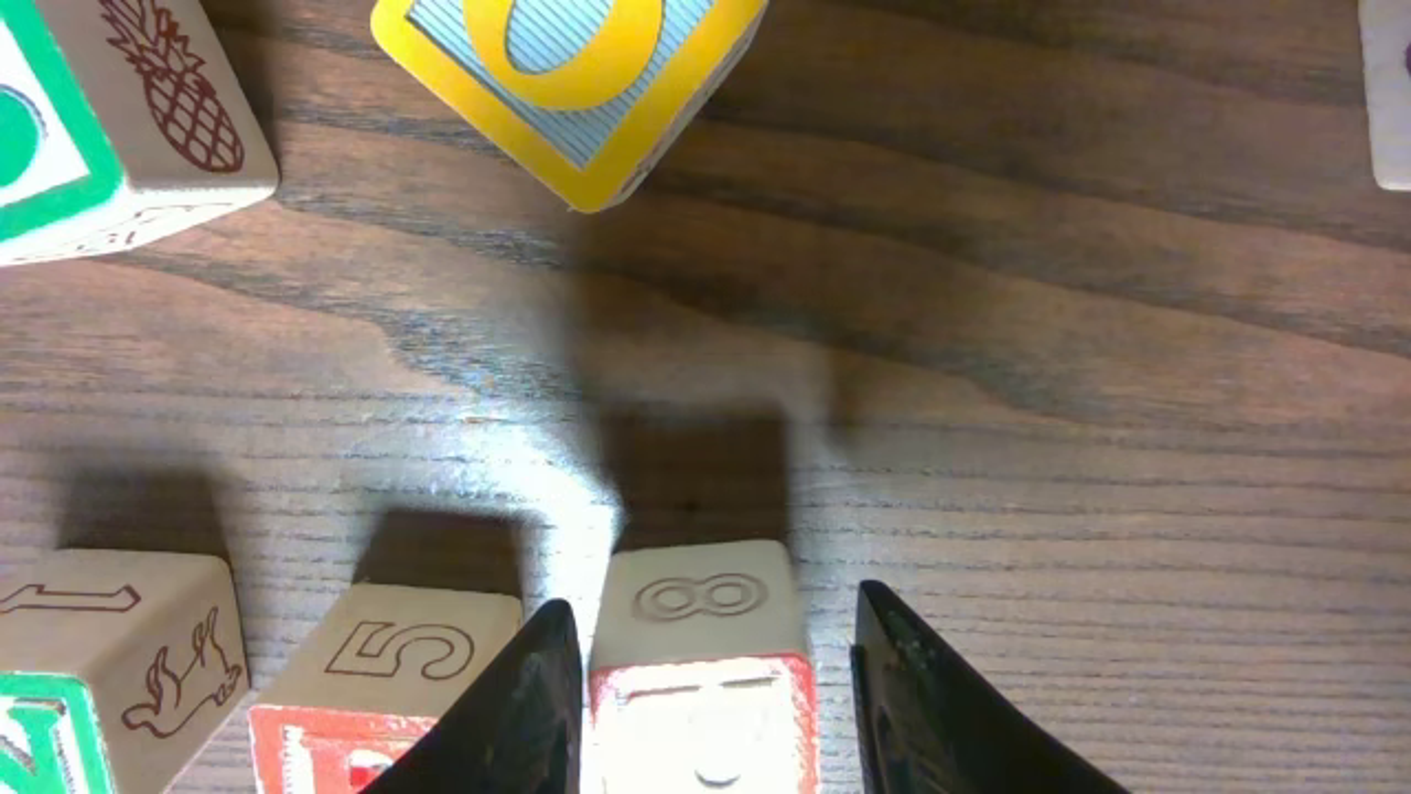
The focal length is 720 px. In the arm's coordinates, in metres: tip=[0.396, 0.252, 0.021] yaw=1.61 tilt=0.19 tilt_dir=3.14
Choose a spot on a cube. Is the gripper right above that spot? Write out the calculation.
Cube: pixel (124, 680)
Spot straight below the gripper: (696, 656)
Offset right in the picture ≈ -0.079 m
Offset up in the picture ≈ -0.006 m
Picture right, in the arm's axes = (cos(yaw), sin(yaw)) = (cos(1.61), sin(1.61)) = (-0.039, 0.999)
Picture up, in the arm's axes = (-sin(yaw), cos(yaw)) = (-0.999, -0.039)
Move = offset right · picture right + offset up · picture up = -0.079 · (-0.039, 0.999) + (-0.006) · (-0.999, -0.039) = (0.009, -0.079) m
Target = tip + move = (0.396, 0.252) + (0.009, -0.079) = (0.405, 0.173) m
Length of the move = √(0.009² + (-0.079)²) = 0.080 m
Lined up (within 0.02 m)? 0.080 ≥ 0.02, so no
